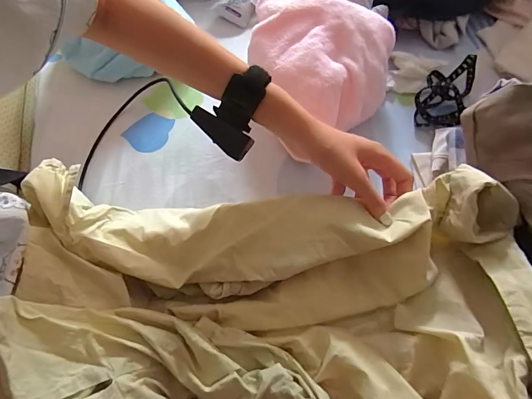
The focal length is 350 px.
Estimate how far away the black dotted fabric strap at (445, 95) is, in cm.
49.2
